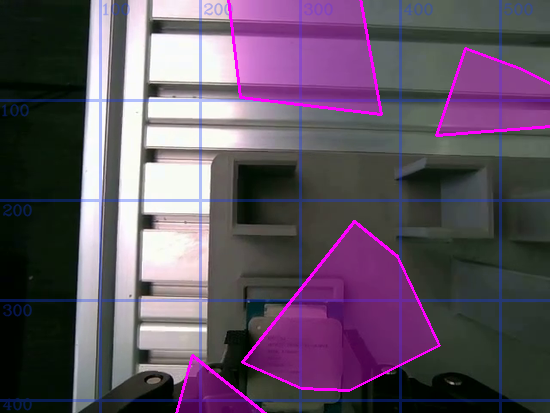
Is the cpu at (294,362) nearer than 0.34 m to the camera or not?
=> yes
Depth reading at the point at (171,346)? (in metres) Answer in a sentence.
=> The camera sees the point at (171,346) at a depth of 0.201 m.
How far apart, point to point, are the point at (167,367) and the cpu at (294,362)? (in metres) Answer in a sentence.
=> Going straight from the point at (167,367) to the cpu at (294,362) covers 0.091 m.
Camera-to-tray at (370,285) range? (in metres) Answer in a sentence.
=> Relative to the camera, the tray at (370,285) sits at a depth of 0.197 m.
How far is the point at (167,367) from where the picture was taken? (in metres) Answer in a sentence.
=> In this image, the depth of the point at (167,367) is roughly 0.200 m.
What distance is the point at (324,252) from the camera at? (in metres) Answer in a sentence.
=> The distance from the camera to the point at (324,252) comes out to 0.198 m.
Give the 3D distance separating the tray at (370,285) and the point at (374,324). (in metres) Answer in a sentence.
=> The point at (374,324) lies at a distance from the tray at (370,285) of about 0.023 m.
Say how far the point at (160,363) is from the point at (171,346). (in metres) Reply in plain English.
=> Straight-line distance, the point at (160,363) to the point at (171,346): 0.012 m.
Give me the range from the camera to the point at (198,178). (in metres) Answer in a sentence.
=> The distance from the camera to the point at (198,178) is 0.206 m.
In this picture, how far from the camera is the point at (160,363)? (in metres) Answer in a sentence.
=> Along the camera's viewing axis, the point at (160,363) is 0.202 m out.
